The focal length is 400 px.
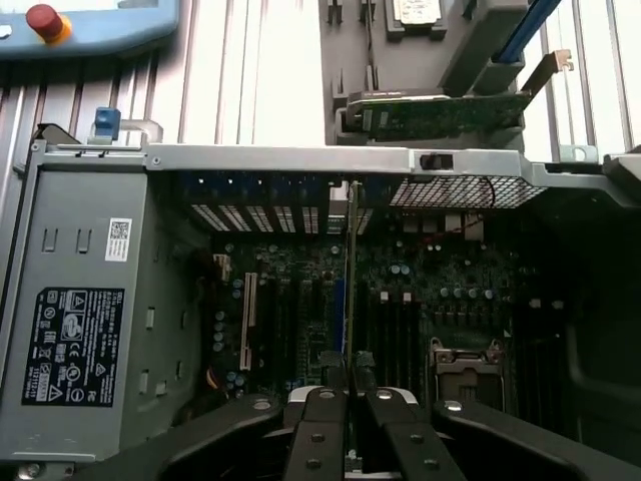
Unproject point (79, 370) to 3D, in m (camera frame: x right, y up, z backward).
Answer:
(-0.132, -0.069, -0.215)

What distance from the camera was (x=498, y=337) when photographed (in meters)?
0.36

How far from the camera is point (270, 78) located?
43.0cm

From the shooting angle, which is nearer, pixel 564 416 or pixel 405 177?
pixel 405 177

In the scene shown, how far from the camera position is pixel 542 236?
1.234 ft

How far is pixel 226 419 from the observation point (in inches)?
3.64

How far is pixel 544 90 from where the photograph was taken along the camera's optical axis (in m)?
0.43

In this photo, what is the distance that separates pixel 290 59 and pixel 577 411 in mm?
444

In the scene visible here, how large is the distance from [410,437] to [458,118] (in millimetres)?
336

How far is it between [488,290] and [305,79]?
0.946 feet

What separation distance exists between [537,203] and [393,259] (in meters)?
0.13

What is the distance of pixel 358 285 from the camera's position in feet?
1.20

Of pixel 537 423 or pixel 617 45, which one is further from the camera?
pixel 617 45

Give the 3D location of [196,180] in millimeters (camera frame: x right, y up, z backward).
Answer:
(-80, 42, -258)

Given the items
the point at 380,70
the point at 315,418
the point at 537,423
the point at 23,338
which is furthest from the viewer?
the point at 380,70

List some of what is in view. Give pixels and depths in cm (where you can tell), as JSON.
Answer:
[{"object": "motherboard", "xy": [291, 292], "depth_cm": 36.7}, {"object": "ram", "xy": [351, 270]}, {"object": "processor socket", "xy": [467, 366], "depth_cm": 34.9}, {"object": "expansion card", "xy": [441, 116], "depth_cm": 35.7}]

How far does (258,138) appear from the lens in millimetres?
415

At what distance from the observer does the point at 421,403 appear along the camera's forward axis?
13.60 inches
